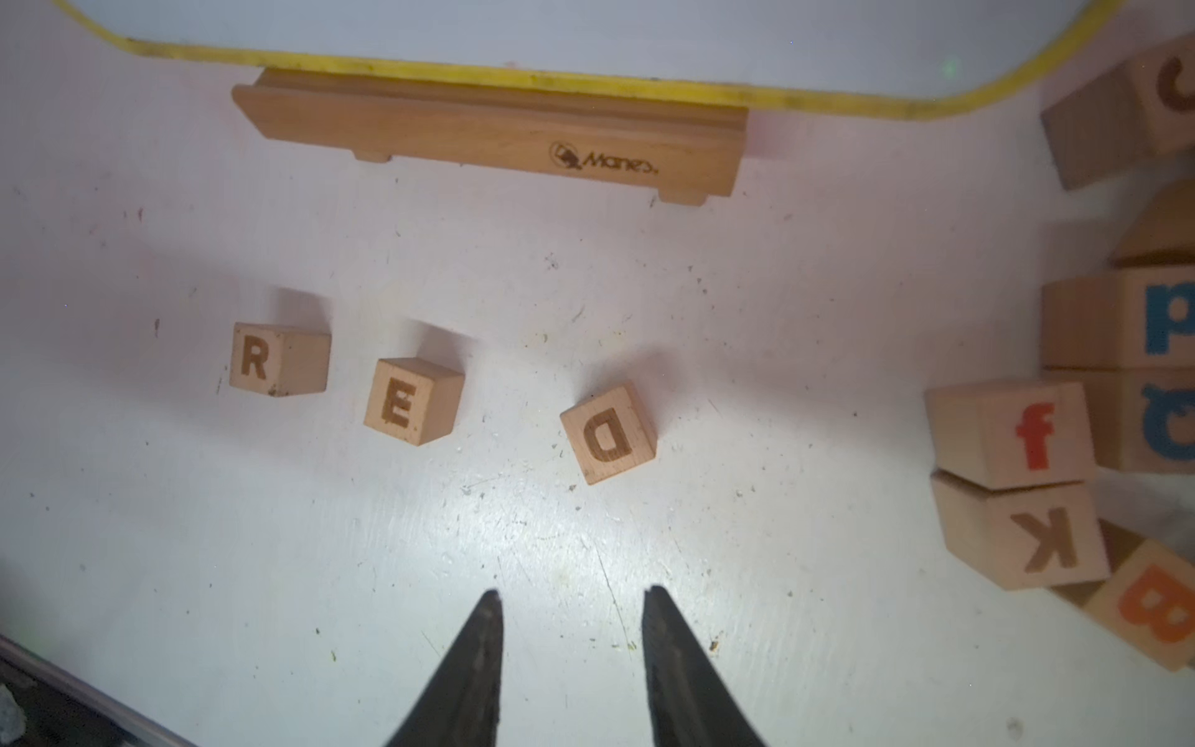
In a photo editor, should I drag the light-wood letter block at [280, 356] left or right to bring it horizontally closer to the small light-wood cube at [607, 426]?
Answer:
Right
If every pixel's x is replaced by image width minus x, does the light-wood letter block at [280, 356] then sit to the right or left of the small light-wood cube at [607, 426]?
Answer:
Right
